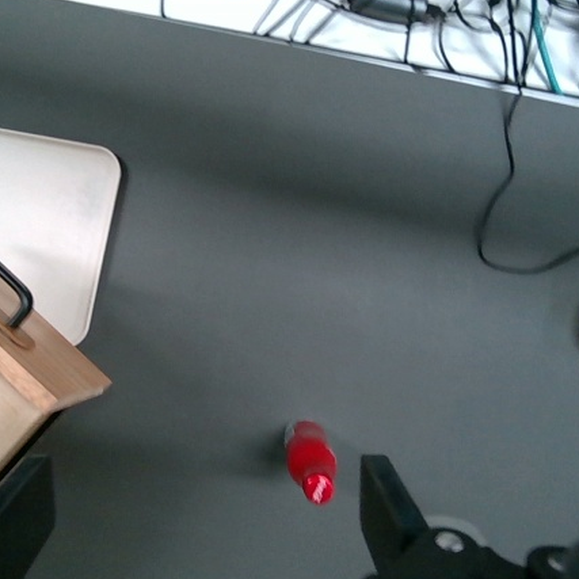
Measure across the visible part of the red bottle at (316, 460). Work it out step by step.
Actual size: about 5.1 cm
Edge pixels: (289, 473), (332, 453)
Size in the image = sqrt((332 - 289)^2 + (473 - 453)^2) = 47 px
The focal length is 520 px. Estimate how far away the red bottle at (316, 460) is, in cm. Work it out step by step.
Distance = focal length * actual size / size in the image = 520 * 5.1 / 47 = 56.4 cm
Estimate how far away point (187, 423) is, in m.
0.675
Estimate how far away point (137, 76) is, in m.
0.691
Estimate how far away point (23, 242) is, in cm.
69.1
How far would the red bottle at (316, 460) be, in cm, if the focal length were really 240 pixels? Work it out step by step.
Distance = focal length * actual size / size in the image = 240 * 5.1 / 47 = 26.0 cm
